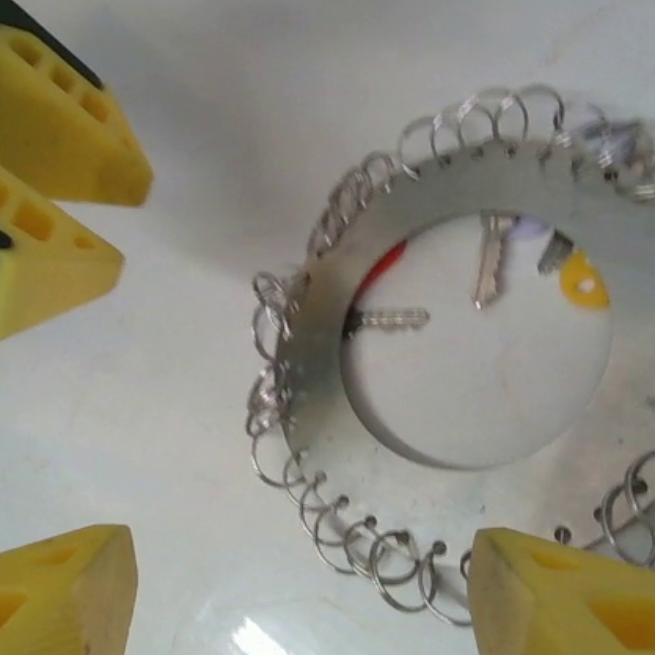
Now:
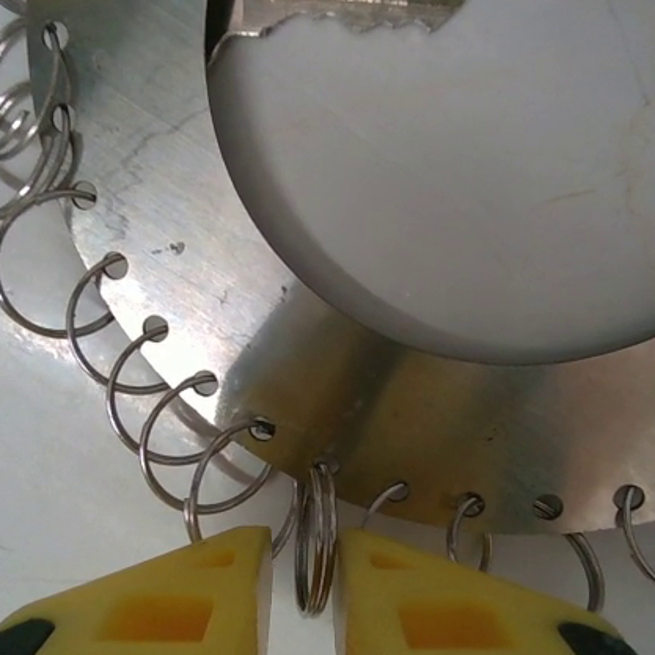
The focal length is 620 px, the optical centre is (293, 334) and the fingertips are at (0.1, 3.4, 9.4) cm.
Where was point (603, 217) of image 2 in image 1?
[495, 396]
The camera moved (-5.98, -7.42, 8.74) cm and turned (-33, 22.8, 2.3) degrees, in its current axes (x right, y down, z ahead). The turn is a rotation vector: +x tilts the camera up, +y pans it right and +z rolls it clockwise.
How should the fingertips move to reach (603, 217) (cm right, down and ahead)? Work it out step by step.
Same point in image 1: (495, 396)
Lens distortion: small
Without the rotation = (495, 396) rotated by (33, -22.8, -2.3) degrees = (237, 11)
Disparity in x = 237 - 603 = -366 px
Pixels from centre = 237 - 293 = -56 px
Depth = (focal length * move right - pixels from centre * move ahead) / disparity = (620 * (-5.98) - (-56) * 8.74) / (-366) = (-3707.6 - (-489.44)) / (-366) = -3218.16 / (-366) = 8.8 cm
Right of the camera = (x - centre x) * depth / focal length = (603 - 293) * 8.8 / 620 = 4.4 cm
Down from the camera = (y - centre y) * depth / focal length = (217 - 334) * 8.8 / 620 = -1.7 cm
From the fingertips = (right, down, depth) - fingertips = (4.4, -1.7, 8.8) - (0.1, 3.4, 9.4) = (4.3, -5.1, -0.6) cm
Would the fingertips close on that exact spot? no
